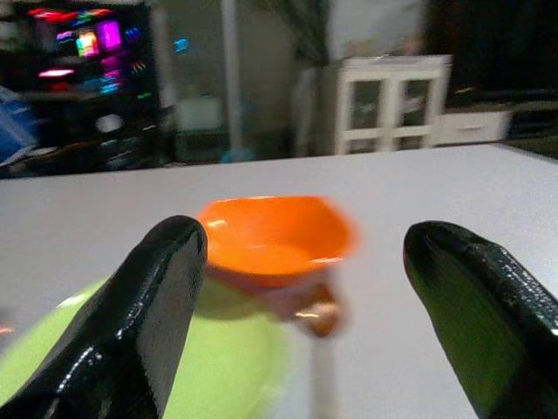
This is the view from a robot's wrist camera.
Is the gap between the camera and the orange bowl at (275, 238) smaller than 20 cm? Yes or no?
No
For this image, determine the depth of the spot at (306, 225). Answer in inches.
16.6 in
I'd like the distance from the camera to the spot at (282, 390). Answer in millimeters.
247 mm
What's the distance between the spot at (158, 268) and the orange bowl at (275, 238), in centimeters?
36.4 cm
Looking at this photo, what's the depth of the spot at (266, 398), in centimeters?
23.4 cm
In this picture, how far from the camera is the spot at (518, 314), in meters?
0.061 m
